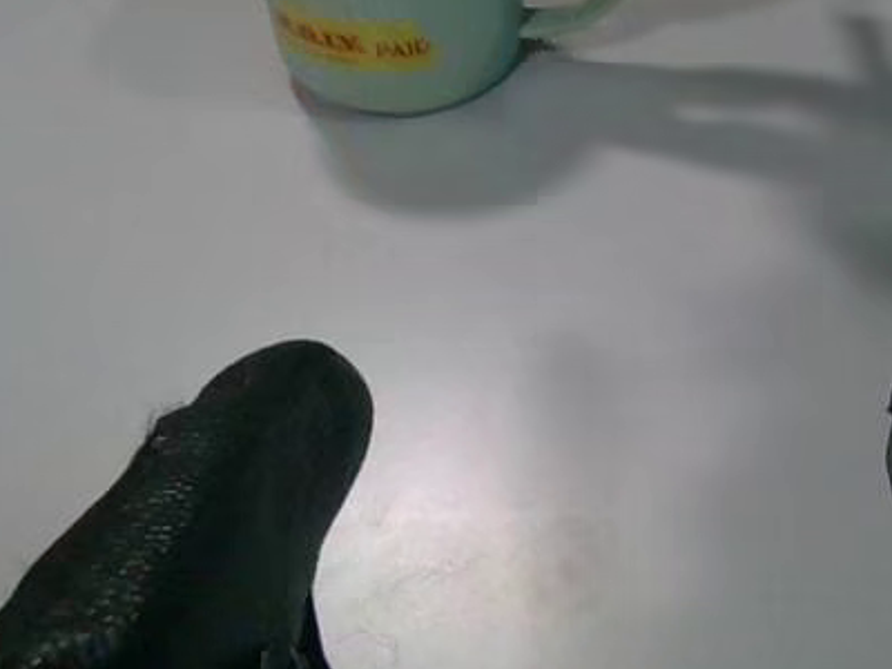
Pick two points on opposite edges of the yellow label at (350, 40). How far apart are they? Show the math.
Physical size: about 4.7 cm
Endpoints: (277, 31), (436, 51)
Apparent size = sqrt((436 - 277)^2 + (51 - 31)^2) = 160 px
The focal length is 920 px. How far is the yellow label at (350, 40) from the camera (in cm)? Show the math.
Distance from the camera = focal length * physical size / apparent size = 920 * 4.7 / 160 = 27.0 cm
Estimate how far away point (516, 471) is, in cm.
21.2
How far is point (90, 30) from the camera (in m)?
0.298
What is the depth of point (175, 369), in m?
0.225
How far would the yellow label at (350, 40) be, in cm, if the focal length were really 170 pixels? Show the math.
Distance from the camera = focal length * physical size / apparent size = 170 * 4.7 / 160 = 5.0 cm
